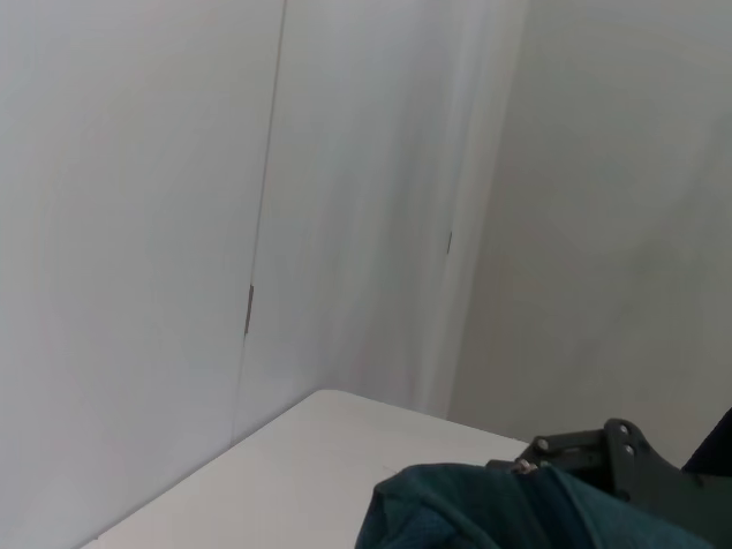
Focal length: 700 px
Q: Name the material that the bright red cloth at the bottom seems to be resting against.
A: The cloth at the bottom is dark teal, not bright red, and a dark mechanical gripper is against it.
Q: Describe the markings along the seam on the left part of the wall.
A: A thin line with a dark, narrow chip
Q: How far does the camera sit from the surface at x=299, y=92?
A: 58.3 cm
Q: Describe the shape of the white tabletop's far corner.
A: Rounded
